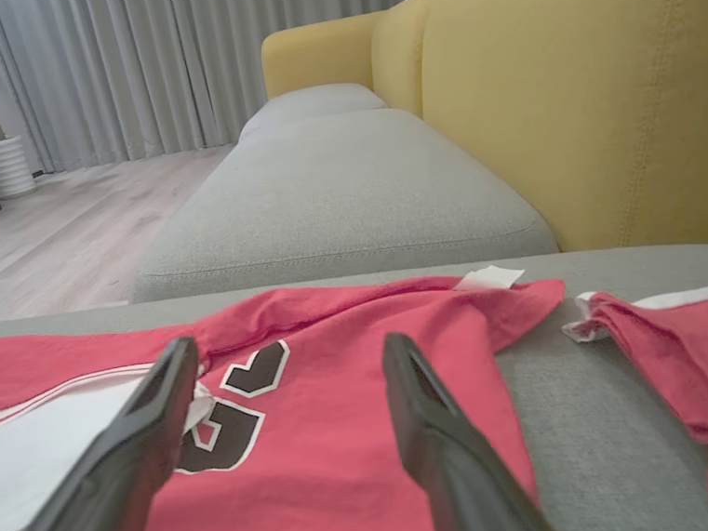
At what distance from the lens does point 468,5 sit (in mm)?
1004

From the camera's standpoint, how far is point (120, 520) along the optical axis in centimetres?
6.1

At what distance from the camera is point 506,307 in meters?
0.276

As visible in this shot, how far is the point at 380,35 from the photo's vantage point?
7.217 ft

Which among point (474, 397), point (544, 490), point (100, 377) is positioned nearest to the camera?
point (544, 490)

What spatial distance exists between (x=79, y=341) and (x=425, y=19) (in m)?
1.448

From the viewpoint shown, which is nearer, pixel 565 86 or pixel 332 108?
pixel 565 86

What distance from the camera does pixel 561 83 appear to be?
2.047 ft

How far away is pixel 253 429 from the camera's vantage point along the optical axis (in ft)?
0.718

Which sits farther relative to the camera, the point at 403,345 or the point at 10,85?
the point at 10,85

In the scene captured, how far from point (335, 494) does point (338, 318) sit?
0.367 ft

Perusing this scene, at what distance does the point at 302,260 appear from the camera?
56.5 centimetres

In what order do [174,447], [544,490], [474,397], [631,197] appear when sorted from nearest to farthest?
1. [174,447]
2. [544,490]
3. [474,397]
4. [631,197]

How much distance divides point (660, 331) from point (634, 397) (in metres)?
0.037

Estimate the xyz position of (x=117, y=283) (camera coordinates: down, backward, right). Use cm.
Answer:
(5.2, -136.0, -74.3)

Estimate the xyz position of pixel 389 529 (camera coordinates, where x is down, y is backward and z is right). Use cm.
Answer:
(10.1, -16.9, 1.4)

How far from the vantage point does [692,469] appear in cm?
20.0

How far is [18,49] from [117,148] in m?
0.922

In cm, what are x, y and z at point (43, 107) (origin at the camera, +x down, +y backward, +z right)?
(-119.3, -321.4, -230.1)

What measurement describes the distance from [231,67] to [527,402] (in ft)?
11.506

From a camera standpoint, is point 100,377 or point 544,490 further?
point 100,377

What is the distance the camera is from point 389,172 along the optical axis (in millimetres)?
740

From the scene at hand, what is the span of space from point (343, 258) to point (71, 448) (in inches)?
15.81
